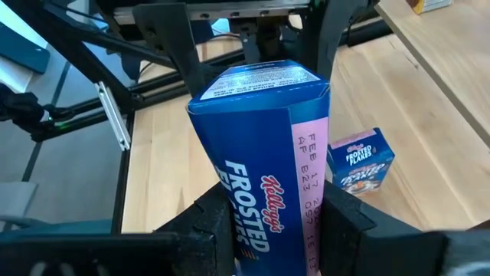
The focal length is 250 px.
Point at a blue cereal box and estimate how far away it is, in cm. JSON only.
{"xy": [361, 156], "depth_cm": 28.2}
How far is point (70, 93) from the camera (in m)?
2.285
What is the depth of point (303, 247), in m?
0.083
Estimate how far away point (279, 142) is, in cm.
6.9
